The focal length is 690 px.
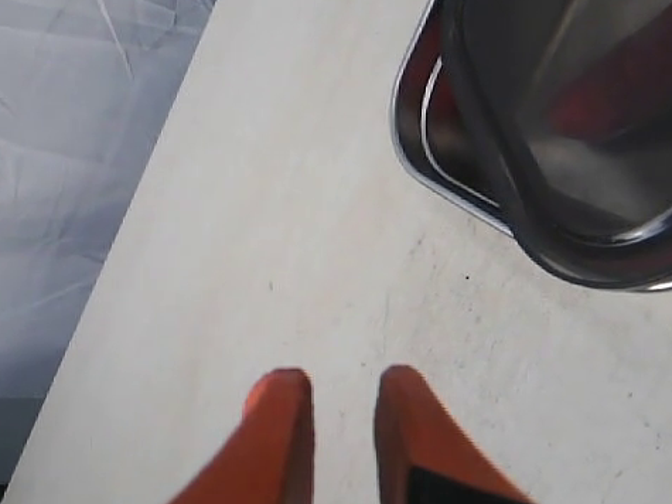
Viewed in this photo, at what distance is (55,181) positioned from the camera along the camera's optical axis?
621mm

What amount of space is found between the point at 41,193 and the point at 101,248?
88mm

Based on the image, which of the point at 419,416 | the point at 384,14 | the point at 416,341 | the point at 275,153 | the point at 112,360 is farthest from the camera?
the point at 112,360

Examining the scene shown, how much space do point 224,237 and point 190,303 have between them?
5.6cm

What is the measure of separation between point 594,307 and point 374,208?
0.13 m

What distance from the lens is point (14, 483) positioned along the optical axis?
0.69 metres

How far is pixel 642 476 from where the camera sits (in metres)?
0.23

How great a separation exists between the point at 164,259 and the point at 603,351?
362 millimetres

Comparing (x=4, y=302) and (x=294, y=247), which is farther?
(x=4, y=302)

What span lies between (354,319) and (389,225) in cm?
5.1

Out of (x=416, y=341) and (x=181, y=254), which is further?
(x=181, y=254)

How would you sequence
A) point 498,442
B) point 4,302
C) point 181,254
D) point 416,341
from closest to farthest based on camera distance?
1. point 498,442
2. point 416,341
3. point 181,254
4. point 4,302

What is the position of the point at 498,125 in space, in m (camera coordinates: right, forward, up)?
(0.053, 0.224, 0.041)

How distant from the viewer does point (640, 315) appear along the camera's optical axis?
0.24 m

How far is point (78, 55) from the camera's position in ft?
1.87

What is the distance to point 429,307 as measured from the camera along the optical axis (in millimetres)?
318

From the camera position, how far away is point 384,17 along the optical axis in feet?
1.25

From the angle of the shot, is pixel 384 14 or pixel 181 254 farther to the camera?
pixel 181 254

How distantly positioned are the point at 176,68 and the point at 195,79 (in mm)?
83

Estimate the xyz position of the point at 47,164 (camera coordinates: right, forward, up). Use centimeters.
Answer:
(-25.1, 60.8, 7.6)

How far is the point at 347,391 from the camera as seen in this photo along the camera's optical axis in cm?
35.0

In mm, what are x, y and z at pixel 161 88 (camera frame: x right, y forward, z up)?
(-156, 623, 147)

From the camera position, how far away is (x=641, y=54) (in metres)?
0.25
